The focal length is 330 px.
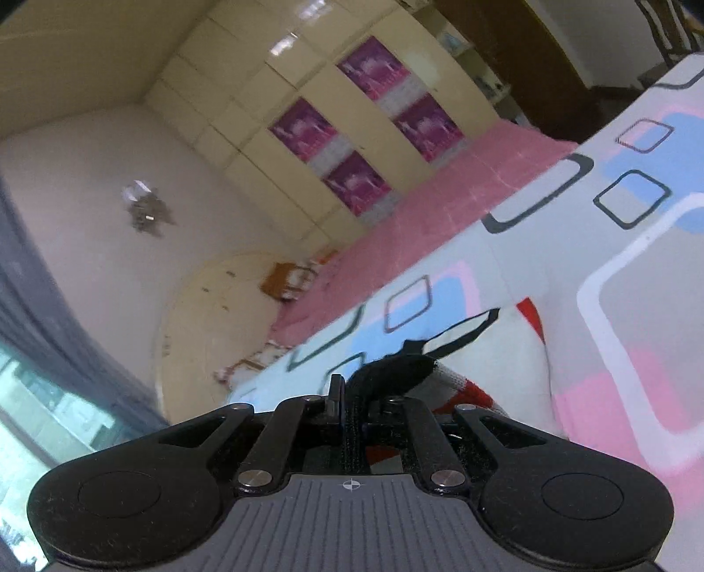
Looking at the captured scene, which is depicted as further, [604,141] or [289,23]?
[289,23]

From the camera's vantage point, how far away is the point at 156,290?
1.496 metres

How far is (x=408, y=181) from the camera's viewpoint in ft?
7.949

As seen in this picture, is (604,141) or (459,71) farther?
(459,71)

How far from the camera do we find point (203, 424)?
0.077 meters

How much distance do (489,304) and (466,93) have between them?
233.1cm

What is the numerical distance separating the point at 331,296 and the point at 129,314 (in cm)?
104.7

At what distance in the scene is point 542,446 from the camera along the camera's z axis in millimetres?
61

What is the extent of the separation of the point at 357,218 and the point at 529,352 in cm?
244.1

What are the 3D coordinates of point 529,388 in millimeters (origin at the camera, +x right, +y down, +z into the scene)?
(165, 82, 271)

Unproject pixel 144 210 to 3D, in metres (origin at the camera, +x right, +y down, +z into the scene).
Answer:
(-1.249, -0.545, 1.618)

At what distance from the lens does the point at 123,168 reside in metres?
1.662

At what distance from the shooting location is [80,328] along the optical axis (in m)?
1.035

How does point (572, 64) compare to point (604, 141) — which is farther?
point (572, 64)

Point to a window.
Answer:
(40, 418)

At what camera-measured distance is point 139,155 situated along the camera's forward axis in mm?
1818

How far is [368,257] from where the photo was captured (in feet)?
5.651

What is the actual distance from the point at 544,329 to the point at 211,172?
106.19 inches
